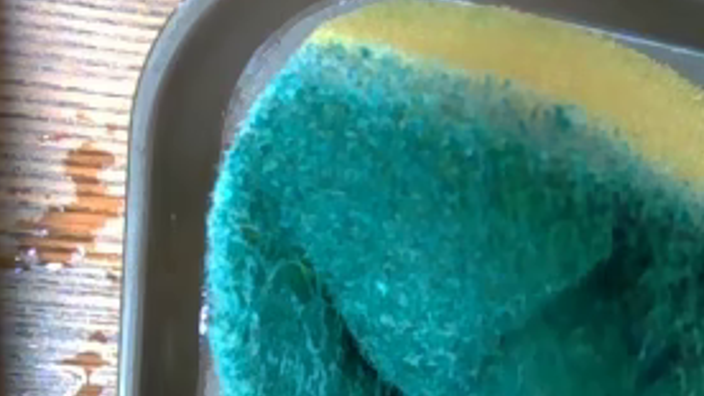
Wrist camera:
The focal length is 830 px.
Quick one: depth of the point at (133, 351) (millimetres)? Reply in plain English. Looking through the camera, the point at (133, 351) is about 182 mm away.
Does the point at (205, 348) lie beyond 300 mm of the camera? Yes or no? no
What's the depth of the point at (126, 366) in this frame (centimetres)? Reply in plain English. The point at (126, 366) sits 18.3 cm from the camera.
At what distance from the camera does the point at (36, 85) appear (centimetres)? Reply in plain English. The point at (36, 85) has a depth from the camera of 16.5 cm.
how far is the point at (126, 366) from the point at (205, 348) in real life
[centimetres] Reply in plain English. Taking depth into account, the point at (205, 348) and the point at (126, 366) are 1.7 cm apart.
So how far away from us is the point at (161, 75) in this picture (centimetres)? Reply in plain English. In this image, the depth of the point at (161, 75) is roughly 16.3 cm.
